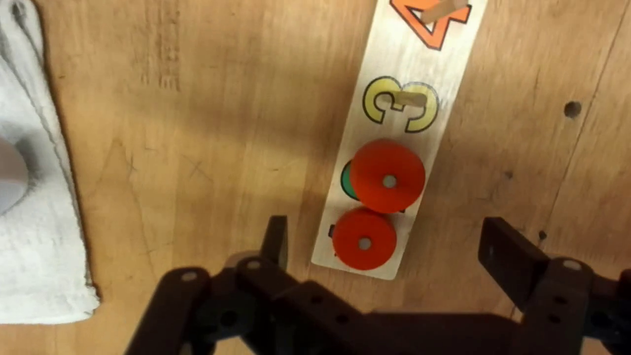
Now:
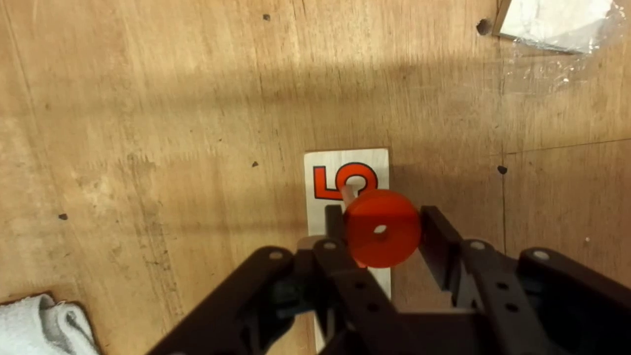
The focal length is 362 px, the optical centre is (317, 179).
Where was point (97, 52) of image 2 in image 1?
out of view
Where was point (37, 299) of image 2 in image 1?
out of view
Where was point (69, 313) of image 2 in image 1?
[17, 4]
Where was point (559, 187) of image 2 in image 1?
out of view
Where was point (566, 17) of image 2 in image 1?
out of view
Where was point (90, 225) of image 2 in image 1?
out of view
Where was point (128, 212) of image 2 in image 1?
out of view
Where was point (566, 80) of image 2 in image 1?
out of view
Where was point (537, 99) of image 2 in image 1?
out of view
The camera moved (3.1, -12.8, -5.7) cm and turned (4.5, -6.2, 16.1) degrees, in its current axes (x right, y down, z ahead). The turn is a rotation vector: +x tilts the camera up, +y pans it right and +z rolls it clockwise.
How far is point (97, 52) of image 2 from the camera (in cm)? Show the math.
Match in image 1: out of view, so can't triangulate
Estimated depth: about 23.1 cm
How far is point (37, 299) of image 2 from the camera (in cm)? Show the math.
Match in image 1: out of view, so can't triangulate
Estimated depth: about 26.0 cm
